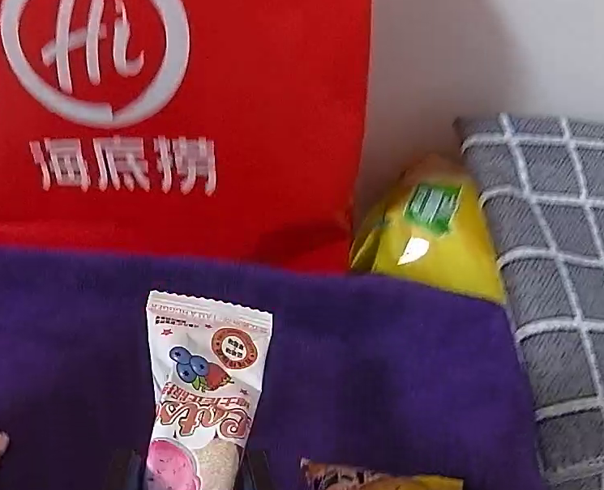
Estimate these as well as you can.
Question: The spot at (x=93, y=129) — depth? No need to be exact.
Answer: 0.21 m

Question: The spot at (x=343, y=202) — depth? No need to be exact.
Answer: 0.24 m

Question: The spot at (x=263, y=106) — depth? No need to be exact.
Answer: 0.20 m

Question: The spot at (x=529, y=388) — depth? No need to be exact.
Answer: 0.20 m

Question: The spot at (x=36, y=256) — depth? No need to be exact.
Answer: 0.25 m

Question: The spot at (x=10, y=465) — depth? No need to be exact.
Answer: 0.18 m

